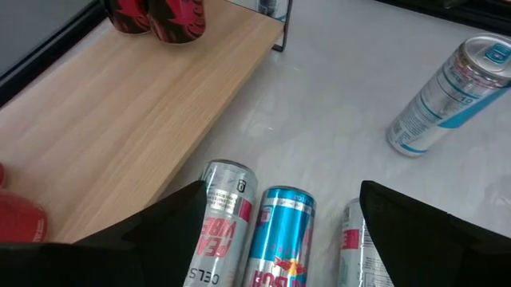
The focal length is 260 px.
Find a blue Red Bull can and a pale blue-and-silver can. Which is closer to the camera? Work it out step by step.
Blue Red Bull can: at (281, 240), depth ≈ 21.0 cm
Pale blue-and-silver can: at (447, 96), depth ≈ 23.2 cm
Compare the depths: 21.0 < 23.2
Closer to the camera: blue Red Bull can
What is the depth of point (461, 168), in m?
0.31
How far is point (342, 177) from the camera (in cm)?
29.5
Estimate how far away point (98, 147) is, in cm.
24.4
